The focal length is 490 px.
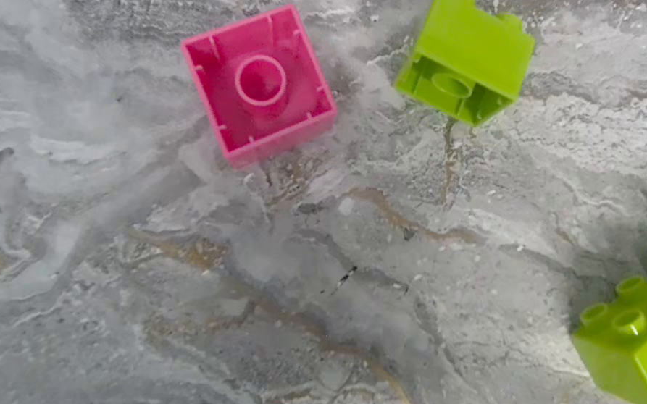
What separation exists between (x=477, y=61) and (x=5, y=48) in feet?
0.441

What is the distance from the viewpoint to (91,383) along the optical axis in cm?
14.5

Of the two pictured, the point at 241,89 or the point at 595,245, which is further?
the point at 595,245

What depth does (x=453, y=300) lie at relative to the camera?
0.498 feet

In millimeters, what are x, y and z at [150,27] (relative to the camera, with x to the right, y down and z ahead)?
(-51, -50, 155)

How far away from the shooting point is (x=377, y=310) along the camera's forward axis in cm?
15.0

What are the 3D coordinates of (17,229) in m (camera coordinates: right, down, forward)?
(-0.082, 0.006, 0.148)

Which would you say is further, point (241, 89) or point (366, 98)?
point (366, 98)

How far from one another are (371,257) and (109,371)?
77 mm

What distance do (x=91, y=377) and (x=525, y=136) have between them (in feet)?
0.480

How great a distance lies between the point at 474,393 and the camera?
15.0 cm

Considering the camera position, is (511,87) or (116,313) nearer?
(511,87)

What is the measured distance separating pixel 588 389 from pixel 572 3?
0.417ft

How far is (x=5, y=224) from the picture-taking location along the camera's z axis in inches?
5.83

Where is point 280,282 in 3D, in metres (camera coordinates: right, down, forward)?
(-0.012, 0.022, 0.150)

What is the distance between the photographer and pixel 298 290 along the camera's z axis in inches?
5.90

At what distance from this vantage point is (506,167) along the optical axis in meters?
0.157

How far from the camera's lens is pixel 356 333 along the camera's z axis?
5.88 inches

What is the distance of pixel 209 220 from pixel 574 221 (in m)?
0.119

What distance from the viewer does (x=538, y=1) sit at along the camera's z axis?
0.536 ft

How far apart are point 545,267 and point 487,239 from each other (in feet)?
0.072
